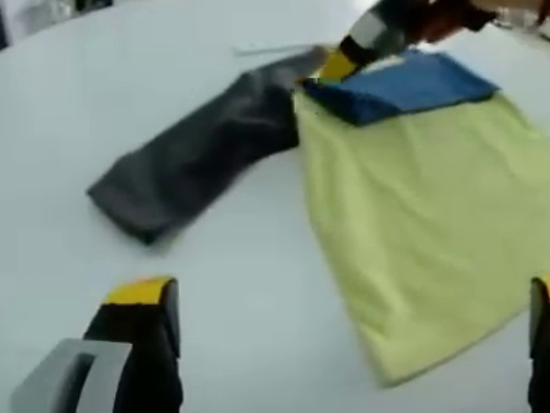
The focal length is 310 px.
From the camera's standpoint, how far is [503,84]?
1.210 ft

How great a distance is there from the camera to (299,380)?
16.4 centimetres

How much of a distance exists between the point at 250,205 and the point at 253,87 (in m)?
0.17

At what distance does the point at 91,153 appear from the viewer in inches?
11.82

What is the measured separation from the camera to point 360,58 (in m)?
0.26

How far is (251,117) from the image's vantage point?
310mm

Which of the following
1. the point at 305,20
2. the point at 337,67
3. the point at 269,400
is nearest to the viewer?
the point at 269,400

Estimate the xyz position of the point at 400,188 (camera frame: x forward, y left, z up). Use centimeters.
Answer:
(24.9, -10.8, 1.4)

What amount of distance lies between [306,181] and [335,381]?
0.534ft

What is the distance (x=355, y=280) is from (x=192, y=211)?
0.14m

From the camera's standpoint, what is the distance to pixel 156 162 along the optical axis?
27.6 centimetres

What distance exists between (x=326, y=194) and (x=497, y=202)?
16.0cm

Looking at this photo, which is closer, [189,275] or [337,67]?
[189,275]

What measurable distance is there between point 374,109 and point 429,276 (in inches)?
7.90

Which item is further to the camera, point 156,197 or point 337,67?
point 337,67

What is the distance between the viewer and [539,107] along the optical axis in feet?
1.07

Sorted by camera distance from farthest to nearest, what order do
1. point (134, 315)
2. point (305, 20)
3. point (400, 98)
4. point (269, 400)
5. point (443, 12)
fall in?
1. point (305, 20)
2. point (400, 98)
3. point (443, 12)
4. point (269, 400)
5. point (134, 315)

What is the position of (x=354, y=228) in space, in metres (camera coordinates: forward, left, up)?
(0.228, -0.059, -0.018)

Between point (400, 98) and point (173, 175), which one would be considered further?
point (400, 98)

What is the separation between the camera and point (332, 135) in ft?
0.94

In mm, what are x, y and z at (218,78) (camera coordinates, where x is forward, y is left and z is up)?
(384, 82, 166)

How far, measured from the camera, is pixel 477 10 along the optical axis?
0.18 metres

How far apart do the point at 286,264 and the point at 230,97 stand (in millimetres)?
217
